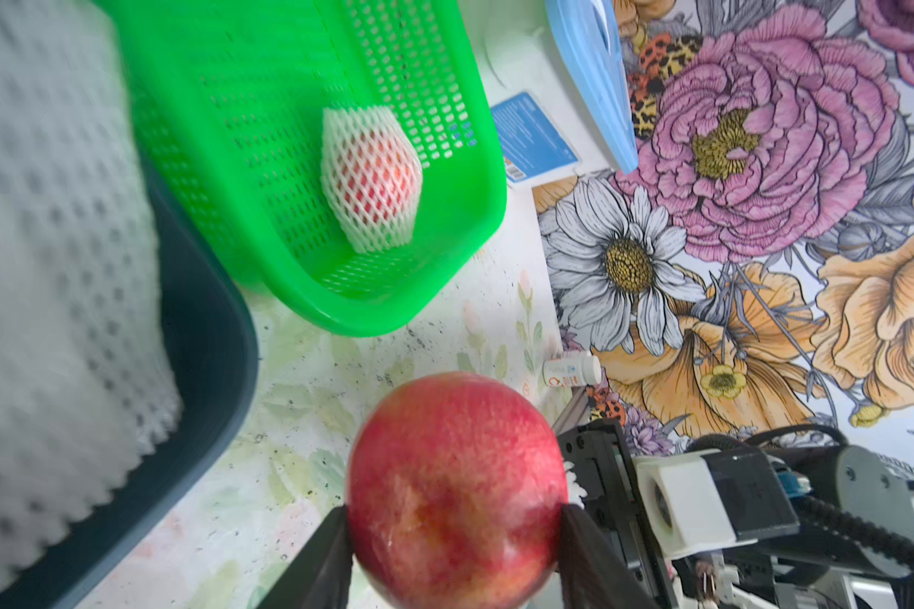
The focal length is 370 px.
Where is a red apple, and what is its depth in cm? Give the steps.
Location: (457, 475)
Edges: (348, 510), (566, 488)
Size in the image = √((566 − 348)² + (510 − 488)²) = 219 px
Physical size ≈ 5.2 cm
Distance from the camera = focal length × physical size ÷ size in the image = 370 × 5.2 ÷ 219 = 8.8 cm
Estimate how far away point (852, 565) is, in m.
0.18
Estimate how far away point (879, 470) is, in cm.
19.1
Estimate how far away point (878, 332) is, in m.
0.54
